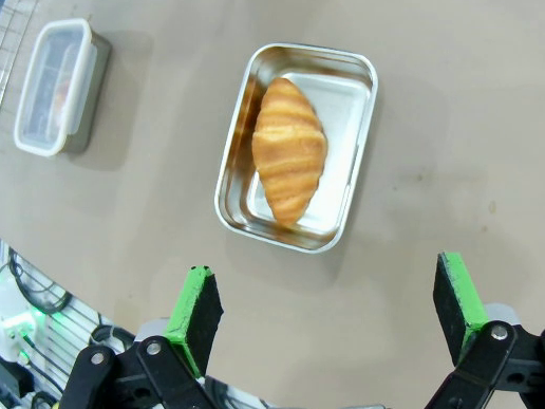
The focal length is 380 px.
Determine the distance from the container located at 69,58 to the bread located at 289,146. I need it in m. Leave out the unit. 0.417
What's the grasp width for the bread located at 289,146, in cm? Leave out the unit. 6.9
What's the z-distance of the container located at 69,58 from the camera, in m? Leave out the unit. 0.488
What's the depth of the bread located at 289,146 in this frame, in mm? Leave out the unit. 352
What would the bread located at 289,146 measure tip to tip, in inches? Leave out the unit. 4.8
